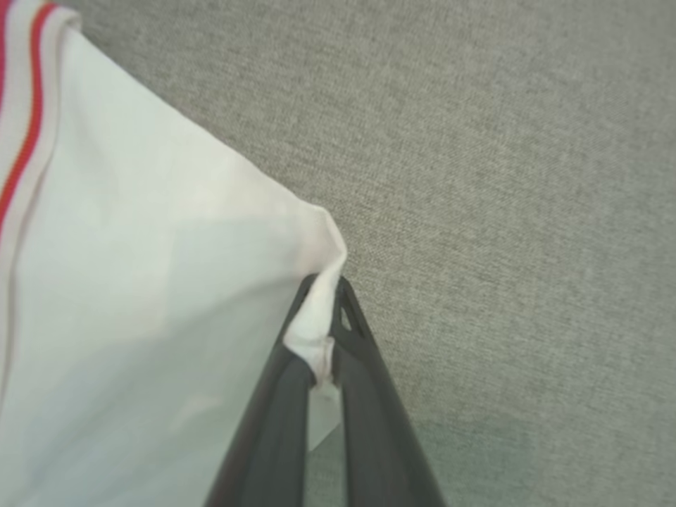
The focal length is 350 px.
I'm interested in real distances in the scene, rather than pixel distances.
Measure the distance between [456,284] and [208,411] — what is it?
0.085m

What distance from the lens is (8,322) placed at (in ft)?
0.278

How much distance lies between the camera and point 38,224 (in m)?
0.086

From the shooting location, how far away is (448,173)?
11.6cm

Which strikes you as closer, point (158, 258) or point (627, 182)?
point (158, 258)

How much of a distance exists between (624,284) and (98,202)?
0.175 m

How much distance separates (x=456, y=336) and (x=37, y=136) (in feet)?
0.445

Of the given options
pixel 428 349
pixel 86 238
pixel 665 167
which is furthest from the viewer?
pixel 665 167

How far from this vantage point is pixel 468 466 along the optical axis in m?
0.114

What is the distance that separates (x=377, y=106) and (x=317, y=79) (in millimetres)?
21

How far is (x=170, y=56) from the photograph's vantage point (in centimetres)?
9.9

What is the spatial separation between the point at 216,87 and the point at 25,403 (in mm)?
105

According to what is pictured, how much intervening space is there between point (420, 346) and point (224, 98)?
0.098m

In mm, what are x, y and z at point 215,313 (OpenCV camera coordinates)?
(-35, 17, 97)

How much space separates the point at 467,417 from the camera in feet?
0.374

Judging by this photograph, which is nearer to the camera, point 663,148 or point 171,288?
point 171,288

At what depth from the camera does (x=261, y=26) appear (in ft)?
0.347

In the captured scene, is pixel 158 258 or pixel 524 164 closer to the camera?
pixel 158 258

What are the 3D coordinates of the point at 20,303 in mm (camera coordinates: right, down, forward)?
(-87, 14, 86)

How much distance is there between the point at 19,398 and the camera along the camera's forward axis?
0.086 m

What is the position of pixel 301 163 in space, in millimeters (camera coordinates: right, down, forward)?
(-11, -28, 106)

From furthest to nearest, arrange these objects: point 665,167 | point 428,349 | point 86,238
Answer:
1. point 665,167
2. point 428,349
3. point 86,238

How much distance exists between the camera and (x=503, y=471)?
11.7cm
